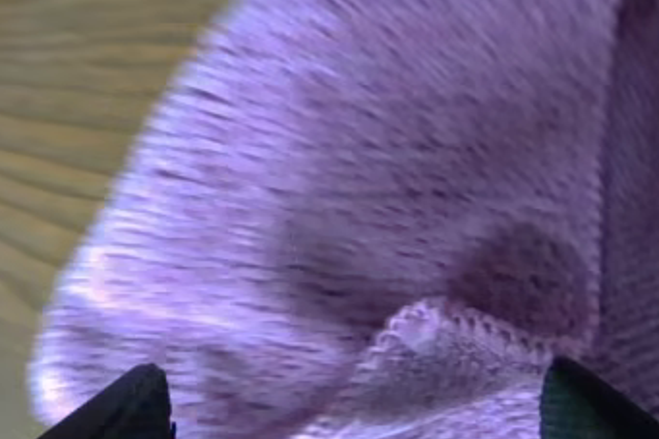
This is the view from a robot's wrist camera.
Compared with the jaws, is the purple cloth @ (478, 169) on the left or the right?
right
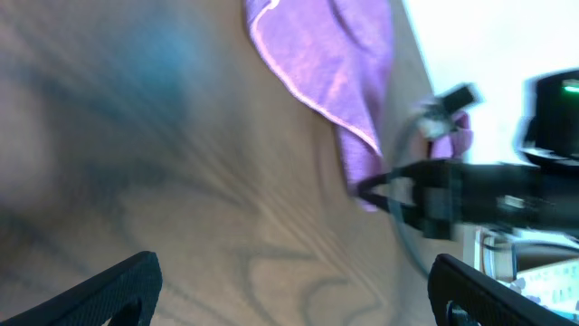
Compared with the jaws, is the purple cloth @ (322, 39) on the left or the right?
right
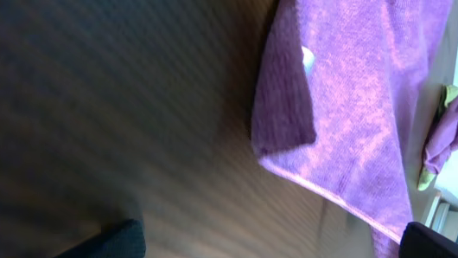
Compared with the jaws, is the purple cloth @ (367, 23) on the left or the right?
right
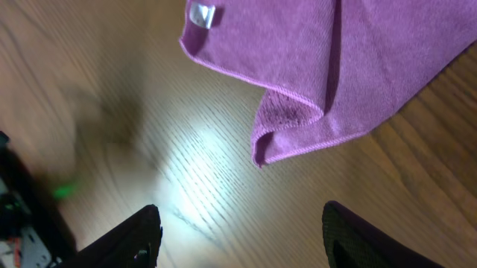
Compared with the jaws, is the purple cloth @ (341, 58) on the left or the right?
right
